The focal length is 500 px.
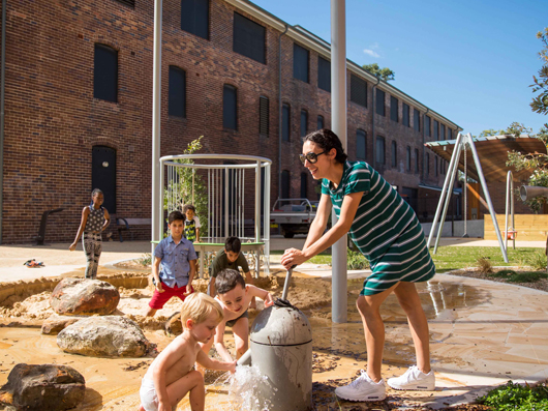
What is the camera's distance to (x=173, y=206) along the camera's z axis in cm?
1094

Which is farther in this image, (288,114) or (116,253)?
(288,114)

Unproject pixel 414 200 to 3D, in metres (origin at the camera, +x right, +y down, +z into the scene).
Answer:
(12.21, -0.45, 43.08)

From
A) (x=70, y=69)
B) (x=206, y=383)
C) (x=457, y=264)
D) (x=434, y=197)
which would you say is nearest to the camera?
(x=206, y=383)

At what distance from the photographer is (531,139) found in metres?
16.9

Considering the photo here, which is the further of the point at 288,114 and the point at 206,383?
the point at 288,114

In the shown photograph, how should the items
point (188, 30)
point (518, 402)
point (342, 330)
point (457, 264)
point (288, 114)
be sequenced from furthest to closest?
point (288, 114), point (188, 30), point (457, 264), point (342, 330), point (518, 402)

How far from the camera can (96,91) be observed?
17302 mm

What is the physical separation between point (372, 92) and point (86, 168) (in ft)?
81.4

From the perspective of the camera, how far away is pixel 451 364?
4.09 m

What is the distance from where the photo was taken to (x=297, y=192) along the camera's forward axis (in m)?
27.7

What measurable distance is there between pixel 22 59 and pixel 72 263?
7.88m

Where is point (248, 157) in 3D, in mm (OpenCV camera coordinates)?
(-488, -919, 9613)

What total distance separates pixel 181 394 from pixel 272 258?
1035 centimetres

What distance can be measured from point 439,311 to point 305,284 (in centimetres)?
262

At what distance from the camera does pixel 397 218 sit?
3298mm

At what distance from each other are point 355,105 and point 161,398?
108 ft

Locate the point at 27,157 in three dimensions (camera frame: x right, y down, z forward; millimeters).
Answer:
(-7434, -1432, 15076)

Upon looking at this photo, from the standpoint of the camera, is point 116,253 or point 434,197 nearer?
point 116,253

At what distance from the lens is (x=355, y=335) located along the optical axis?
517 centimetres

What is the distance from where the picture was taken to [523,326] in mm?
5468

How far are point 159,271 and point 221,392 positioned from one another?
2.58 metres

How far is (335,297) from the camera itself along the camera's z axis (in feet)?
18.9
